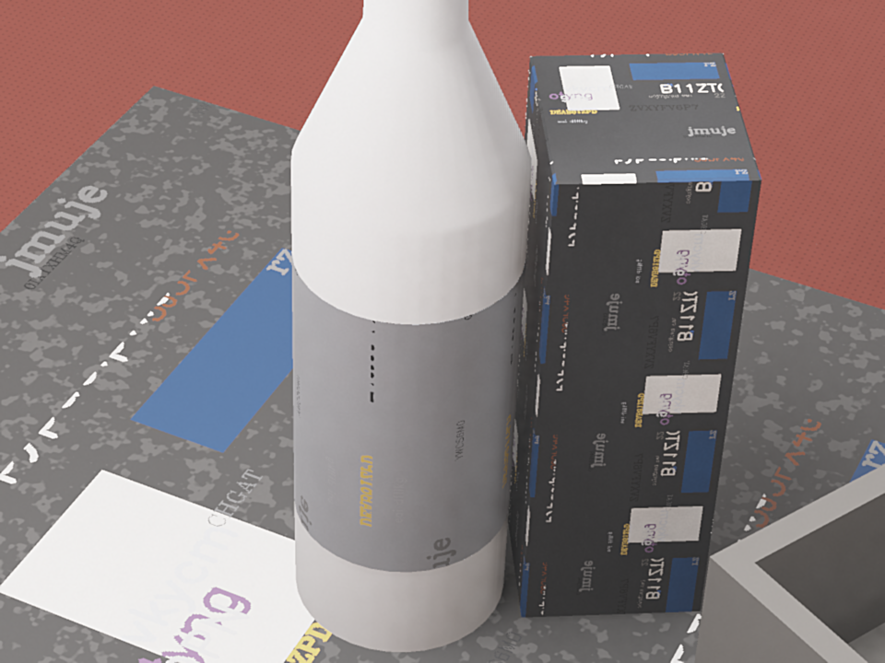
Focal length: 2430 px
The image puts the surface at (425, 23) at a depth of 71.6 centimetres.
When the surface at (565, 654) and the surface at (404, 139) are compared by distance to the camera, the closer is the surface at (404, 139).
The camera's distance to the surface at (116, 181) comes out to 106.5 centimetres.
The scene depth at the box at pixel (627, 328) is 78.6 centimetres.
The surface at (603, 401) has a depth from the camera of 80.6 centimetres.
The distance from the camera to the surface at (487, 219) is 74.4 centimetres.
